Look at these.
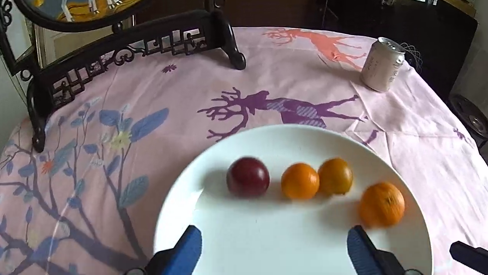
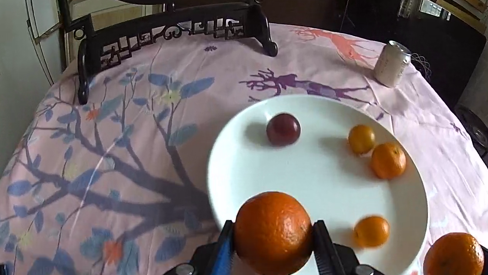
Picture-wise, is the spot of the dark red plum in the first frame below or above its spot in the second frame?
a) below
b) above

a

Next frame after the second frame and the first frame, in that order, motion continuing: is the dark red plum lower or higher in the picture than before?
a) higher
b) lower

b

